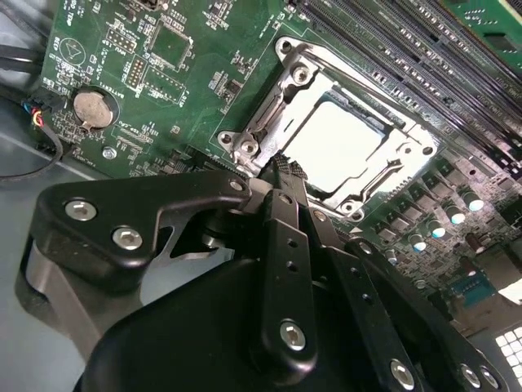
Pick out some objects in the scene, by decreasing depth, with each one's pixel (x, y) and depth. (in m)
1. silver capacitor: [466, 263]; 0.215 m
2. silver capacitor: [390, 254]; 0.215 m
3. silver capacitor: [418, 242]; 0.203 m
4. silver capacitor: [474, 242]; 0.201 m
5. silver capacitor: [437, 231]; 0.196 m
6. silver capacitor: [456, 216]; 0.189 m
7. silver capacitor: [472, 201]; 0.182 m
8. black cable: [59, 152]; 0.171 m
9. black cable: [33, 65]; 0.169 m
10. black cable: [22, 52]; 0.167 m
11. green motherboard: [177, 74]; 0.159 m

